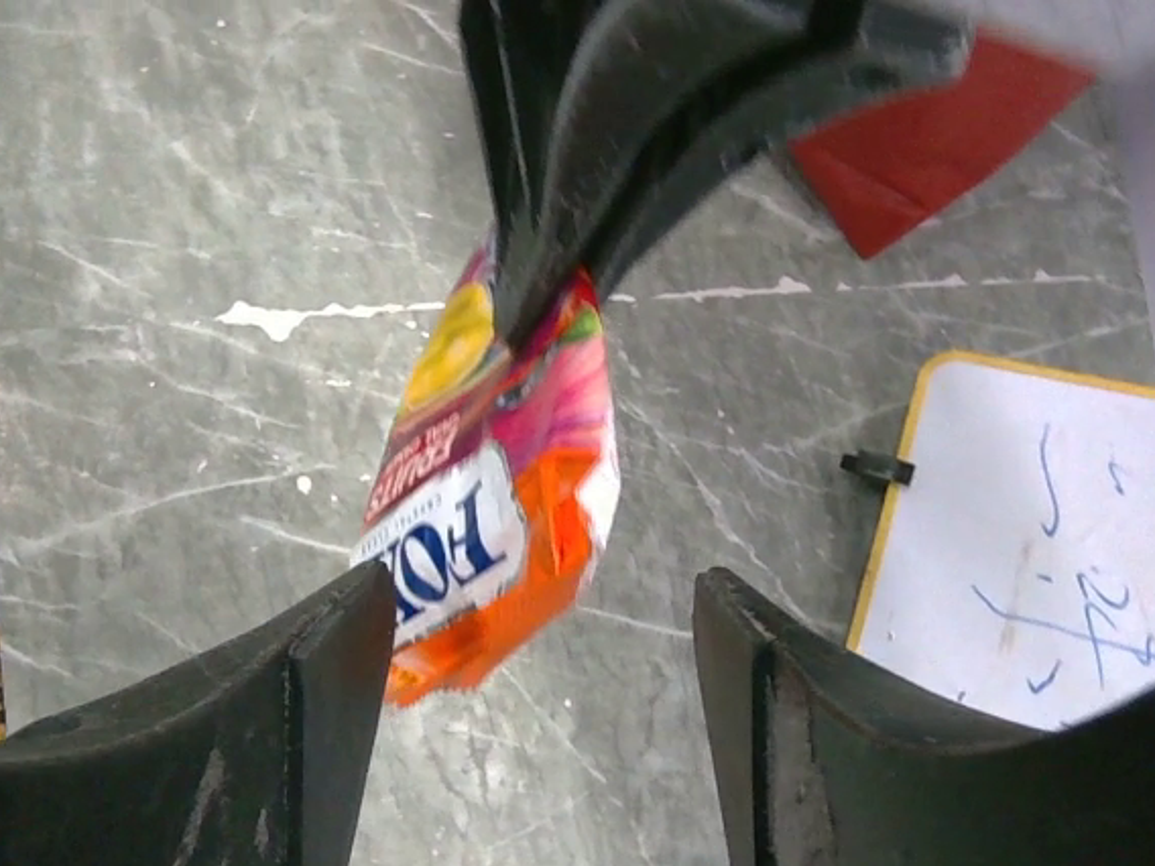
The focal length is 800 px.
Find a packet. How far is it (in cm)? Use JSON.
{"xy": [493, 497], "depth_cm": 16.9}
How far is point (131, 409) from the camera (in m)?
0.367
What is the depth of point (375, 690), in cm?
13.0
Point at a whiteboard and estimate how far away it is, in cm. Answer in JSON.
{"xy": [1036, 584], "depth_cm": 41.8}
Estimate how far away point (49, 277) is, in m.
0.362
